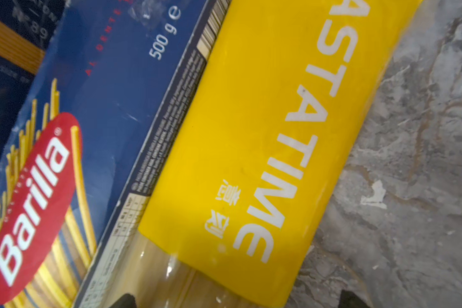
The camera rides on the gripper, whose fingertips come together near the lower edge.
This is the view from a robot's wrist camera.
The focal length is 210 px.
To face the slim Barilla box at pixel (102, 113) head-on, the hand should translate 5.9 cm left and 7.2 cm up.
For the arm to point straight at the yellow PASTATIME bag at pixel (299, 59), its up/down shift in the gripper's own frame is 9.2 cm up.
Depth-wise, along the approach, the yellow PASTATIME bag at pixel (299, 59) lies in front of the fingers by 4.0 cm.
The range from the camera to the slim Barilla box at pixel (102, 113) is 9.2 cm.
